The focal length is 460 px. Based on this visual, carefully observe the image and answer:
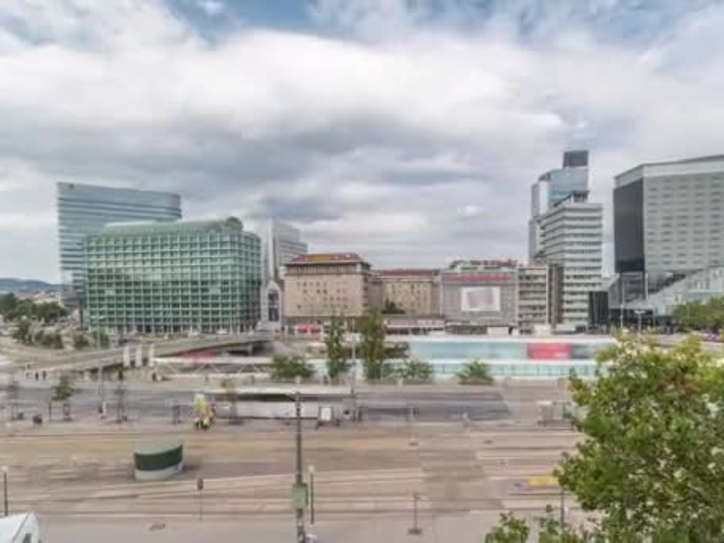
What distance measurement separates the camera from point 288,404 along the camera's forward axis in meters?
36.8

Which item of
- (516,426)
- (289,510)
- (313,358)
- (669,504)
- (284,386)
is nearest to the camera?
(669,504)

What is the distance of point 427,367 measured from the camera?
2206 inches

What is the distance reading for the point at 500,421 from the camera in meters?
35.4

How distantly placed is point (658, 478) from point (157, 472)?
81.9 feet

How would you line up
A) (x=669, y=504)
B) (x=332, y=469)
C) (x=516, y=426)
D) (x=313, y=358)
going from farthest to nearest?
1. (x=313, y=358)
2. (x=516, y=426)
3. (x=332, y=469)
4. (x=669, y=504)

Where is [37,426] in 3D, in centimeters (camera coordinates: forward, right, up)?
(3800, -2541, -1227)

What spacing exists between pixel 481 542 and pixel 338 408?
19820 mm

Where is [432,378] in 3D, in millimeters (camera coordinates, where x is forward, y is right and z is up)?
(56538, 8943, -13465)

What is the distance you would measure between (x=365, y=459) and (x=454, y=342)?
45.6 m

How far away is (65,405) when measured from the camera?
142 ft

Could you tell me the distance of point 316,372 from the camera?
60.3 m

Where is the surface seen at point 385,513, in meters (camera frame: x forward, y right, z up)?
(20.31, 1.08, -10.80)

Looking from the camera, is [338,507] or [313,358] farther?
[313,358]

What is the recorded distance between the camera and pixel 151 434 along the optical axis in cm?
3466

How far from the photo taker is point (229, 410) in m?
37.8

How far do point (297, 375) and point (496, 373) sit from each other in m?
25.4

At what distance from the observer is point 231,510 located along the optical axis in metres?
21.5

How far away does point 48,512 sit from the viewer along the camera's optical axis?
22.2 m

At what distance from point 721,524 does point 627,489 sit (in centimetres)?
149

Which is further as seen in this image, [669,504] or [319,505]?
[319,505]

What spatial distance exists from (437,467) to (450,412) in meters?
13.7

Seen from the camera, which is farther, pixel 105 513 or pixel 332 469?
pixel 332 469
